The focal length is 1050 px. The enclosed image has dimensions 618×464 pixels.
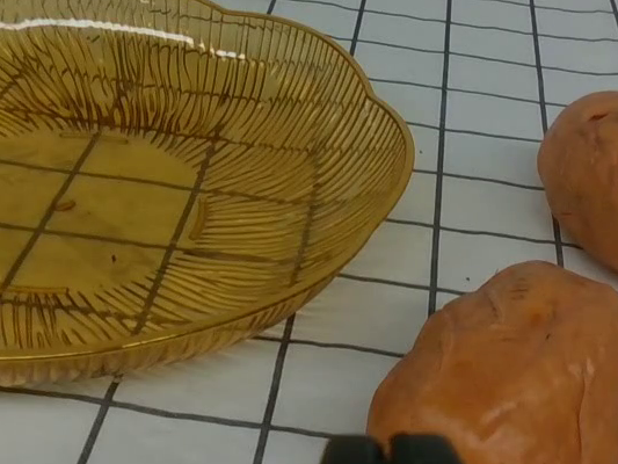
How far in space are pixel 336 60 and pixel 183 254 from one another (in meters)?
0.12

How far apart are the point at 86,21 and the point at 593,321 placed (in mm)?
285

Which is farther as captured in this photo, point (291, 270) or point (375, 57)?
point (375, 57)

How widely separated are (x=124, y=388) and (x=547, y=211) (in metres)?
0.19

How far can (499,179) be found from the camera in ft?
1.47

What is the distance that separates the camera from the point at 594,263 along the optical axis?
0.40 m

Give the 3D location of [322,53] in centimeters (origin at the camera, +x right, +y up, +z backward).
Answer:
(0.6, 7.6, -45.1)

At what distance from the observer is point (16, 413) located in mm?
314

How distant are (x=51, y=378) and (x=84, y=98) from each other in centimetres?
19.7

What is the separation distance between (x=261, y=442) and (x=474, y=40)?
0.31 meters

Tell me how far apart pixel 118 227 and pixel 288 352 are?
9.0 centimetres

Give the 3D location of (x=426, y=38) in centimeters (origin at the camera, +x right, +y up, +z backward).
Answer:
(6.2, 10.2, -55.6)

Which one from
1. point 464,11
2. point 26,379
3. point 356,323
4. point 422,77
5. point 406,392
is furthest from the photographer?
point 464,11

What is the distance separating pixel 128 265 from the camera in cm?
37.5

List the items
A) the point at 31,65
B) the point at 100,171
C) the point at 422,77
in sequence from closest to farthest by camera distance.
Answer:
the point at 100,171 < the point at 31,65 < the point at 422,77

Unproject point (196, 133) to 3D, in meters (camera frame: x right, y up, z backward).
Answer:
(-0.048, 0.042, -0.452)

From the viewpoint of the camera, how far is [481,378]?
263mm

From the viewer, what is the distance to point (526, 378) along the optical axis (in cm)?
26.2

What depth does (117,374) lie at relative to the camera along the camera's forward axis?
0.33m

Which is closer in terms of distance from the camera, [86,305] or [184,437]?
[184,437]

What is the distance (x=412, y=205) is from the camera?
16.67 inches

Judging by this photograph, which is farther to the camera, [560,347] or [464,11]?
[464,11]

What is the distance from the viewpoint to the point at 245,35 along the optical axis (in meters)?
0.47
